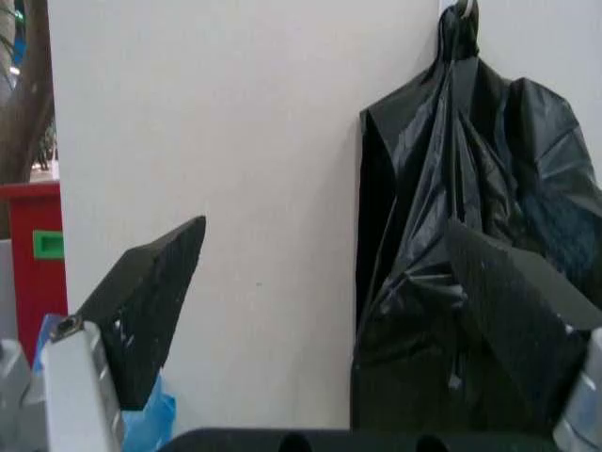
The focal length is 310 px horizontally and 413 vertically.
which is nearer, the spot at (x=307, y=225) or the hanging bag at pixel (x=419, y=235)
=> The hanging bag at pixel (x=419, y=235).
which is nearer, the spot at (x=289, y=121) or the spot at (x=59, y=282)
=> The spot at (x=289, y=121).
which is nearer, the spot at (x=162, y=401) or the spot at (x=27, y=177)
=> The spot at (x=162, y=401).
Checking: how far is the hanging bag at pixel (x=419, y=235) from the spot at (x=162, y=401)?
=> 417 mm.
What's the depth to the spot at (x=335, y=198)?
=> 468 mm.
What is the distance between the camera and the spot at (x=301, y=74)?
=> 438 mm.
